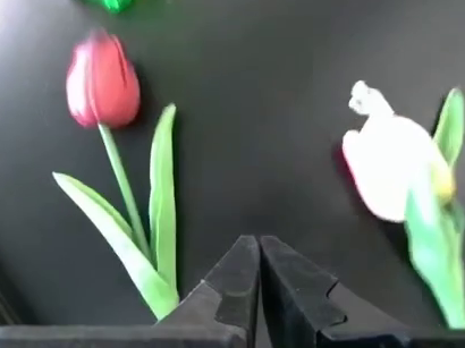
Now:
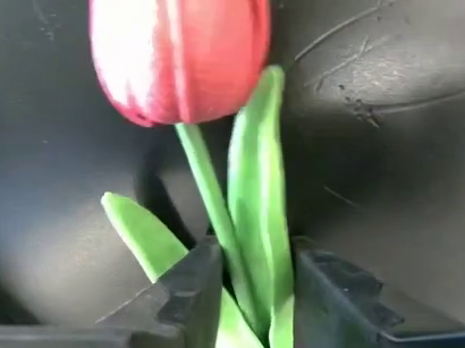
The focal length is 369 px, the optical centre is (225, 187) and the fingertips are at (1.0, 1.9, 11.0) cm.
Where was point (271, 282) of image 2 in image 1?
[157, 228]
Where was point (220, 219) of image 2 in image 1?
[123, 182]
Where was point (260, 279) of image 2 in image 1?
[153, 227]
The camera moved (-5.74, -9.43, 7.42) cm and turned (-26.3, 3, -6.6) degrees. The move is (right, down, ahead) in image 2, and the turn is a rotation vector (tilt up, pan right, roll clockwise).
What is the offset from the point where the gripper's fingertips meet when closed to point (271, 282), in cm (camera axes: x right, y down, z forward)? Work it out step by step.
In image 1: (157, 228)
Lens distortion: small
Corrected for the turn = (157, 228) rotated by (26.3, -3, 6.6) degrees = (137, 42)
Disparity in y = 42 - 282 = -240 px
Pixels from centre = 42 - 187 = -145 px
Depth = (focal length · move down - pixels from centre · move ahead) / disparity = (369 · (-9.43) - (-145) · 7.42) / (-240) = (-3479.67 - (-1075.9)) / (-240) = -2403.77 / (-240) = 10.0 cm
Right of the camera = (x - centre x) · depth / focal length = (271 - 225) · 10.0 / 369 = 1.2 cm
Down from the camera = (y - centre y) · depth / focal length = (282 - 187) · 10.0 / 369 = 2.6 cm
From the fingertips = (right, down, depth) - fingertips = (1.2, 2.6, 10.0) - (1.0, 1.9, 11.0) = (0.2, 0.7, -1.0) cm
Between the fingers? yes
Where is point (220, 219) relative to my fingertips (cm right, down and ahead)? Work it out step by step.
In image 1: (123, 182)
Lens distortion: small
Corrected for the turn = (123, 182) rotated by (26.3, -3, 6.6) degrees = (99, -19)
Disparity in y = -19 - 219 = -238 px
Pixels from centre = -19 - 187 = -206 px
Depth = (focal length · move down - pixels from centre · move ahead) / disparity = (369 · (-9.43) - (-206) · 7.42) / (-238) = (-3479.67 - (-1528.52)) / (-238) = -1951.15 / (-238) = 8.2 cm
Right of the camera = (x - centre x) · depth / focal length = (220 - 225) · 8.2 / 369 = -0.1 cm
Down from the camera = (y - centre y) · depth / focal length = (219 - 187) · 8.2 / 369 = 0.7 cm
From the fingertips = (right, down, depth) - fingertips = (-0.1, 0.7, 8.2) - (1.0, 1.9, 11.0) = (-1.1, -1.2, -2.8) cm
Between the fingers? no
